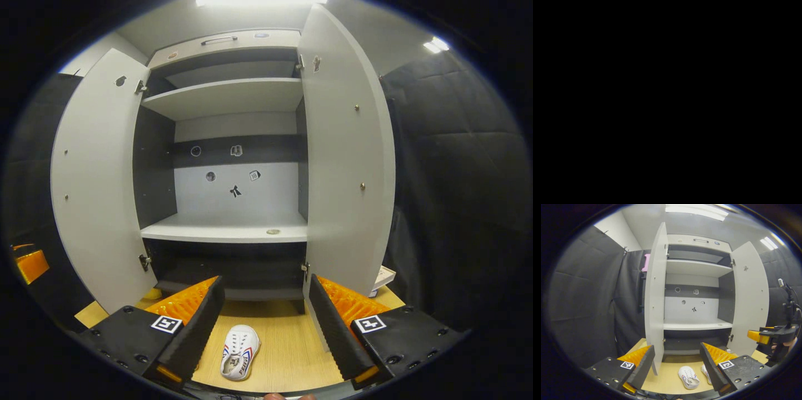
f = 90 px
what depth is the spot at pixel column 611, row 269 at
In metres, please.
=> 0.771 m
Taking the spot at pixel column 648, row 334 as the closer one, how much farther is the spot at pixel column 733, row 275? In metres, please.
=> 0.270 m
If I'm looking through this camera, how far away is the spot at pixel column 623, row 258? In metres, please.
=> 0.814 m
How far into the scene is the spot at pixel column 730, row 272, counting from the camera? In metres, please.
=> 0.529 m
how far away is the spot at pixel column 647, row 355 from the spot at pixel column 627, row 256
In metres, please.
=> 1.138 m
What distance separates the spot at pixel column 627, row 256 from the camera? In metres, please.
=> 0.832 m
